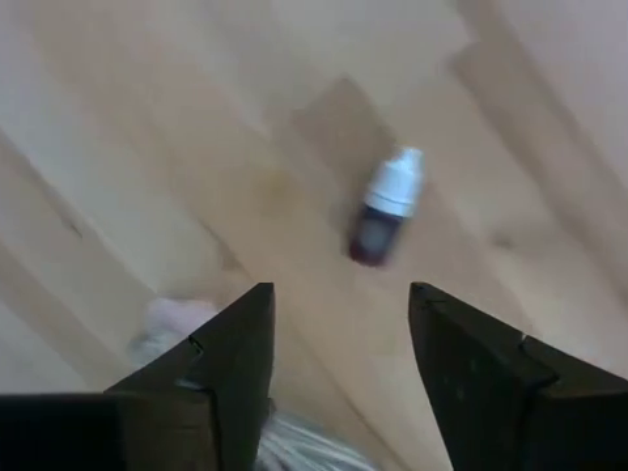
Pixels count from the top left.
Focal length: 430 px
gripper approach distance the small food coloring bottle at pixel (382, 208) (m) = 0.060
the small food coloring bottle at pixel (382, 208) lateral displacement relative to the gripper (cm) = 1.7 to the right
